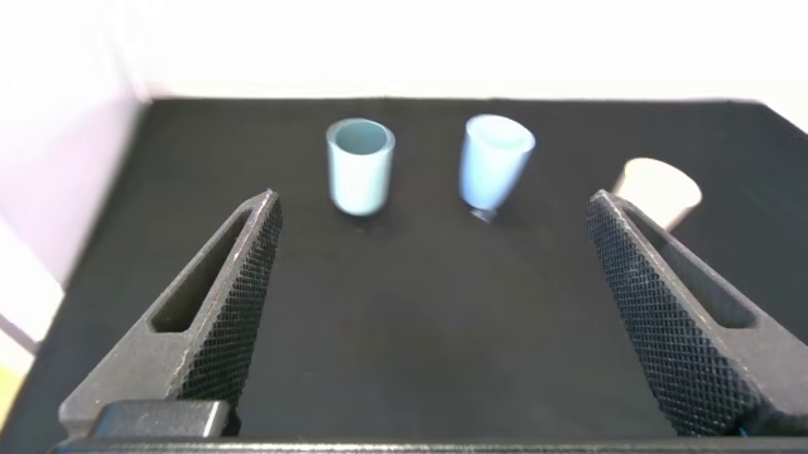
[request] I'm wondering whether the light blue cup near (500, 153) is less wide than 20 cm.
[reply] Yep
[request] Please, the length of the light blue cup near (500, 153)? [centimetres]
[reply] About 11.8 cm, I think.
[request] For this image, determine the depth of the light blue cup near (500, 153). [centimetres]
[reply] Roughly 46.3 cm.
